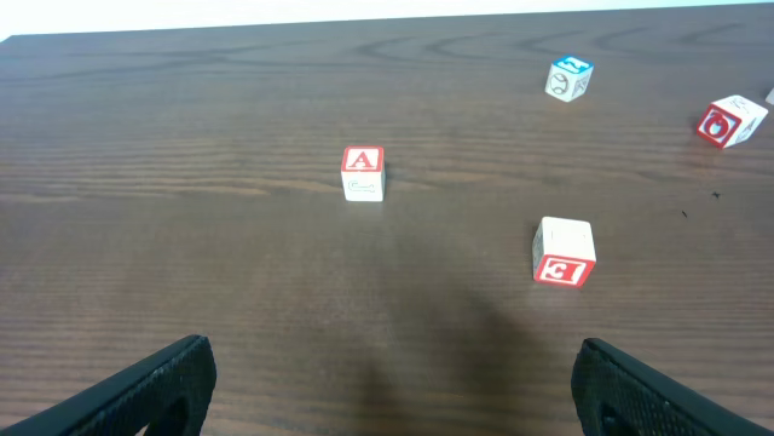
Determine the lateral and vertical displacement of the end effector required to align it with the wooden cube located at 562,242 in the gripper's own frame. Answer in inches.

Right by 4.1 inches / down by 1.8 inches.

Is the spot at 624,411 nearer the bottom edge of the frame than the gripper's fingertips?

Yes.

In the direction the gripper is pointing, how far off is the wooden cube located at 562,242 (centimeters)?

13.7 centimeters.

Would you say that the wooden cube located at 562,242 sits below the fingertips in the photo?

No.

